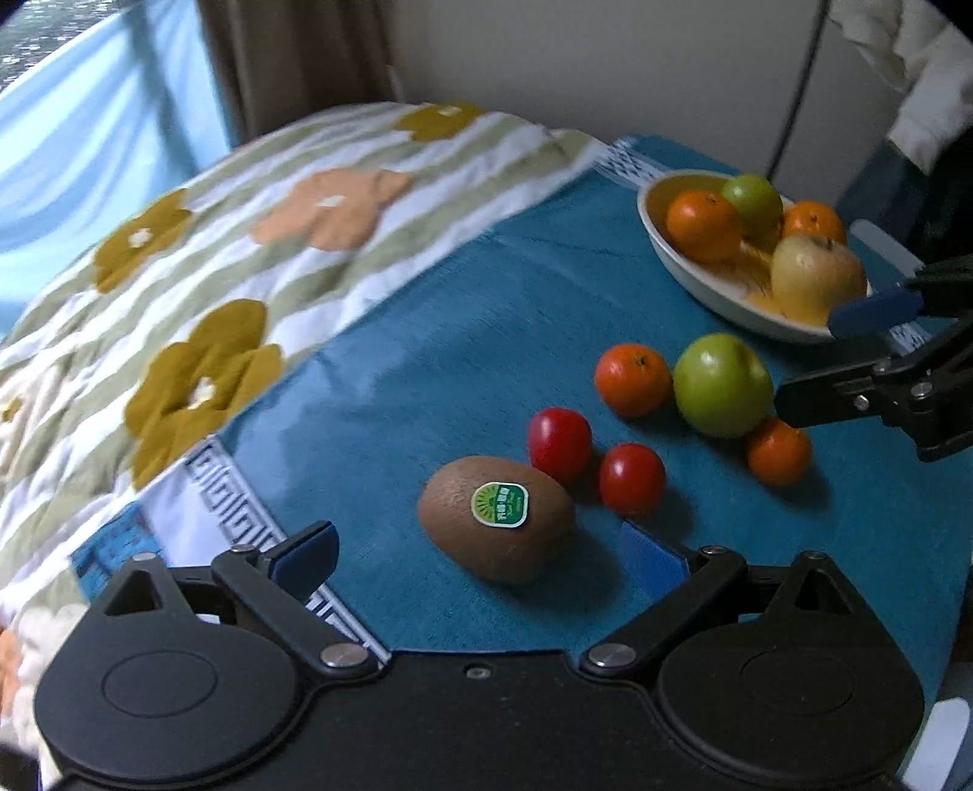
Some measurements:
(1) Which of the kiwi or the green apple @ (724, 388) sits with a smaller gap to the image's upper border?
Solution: the green apple
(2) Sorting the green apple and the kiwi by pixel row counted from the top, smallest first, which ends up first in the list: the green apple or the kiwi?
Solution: the green apple
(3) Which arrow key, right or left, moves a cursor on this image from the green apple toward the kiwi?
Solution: left
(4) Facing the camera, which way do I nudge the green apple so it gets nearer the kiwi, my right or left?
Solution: right
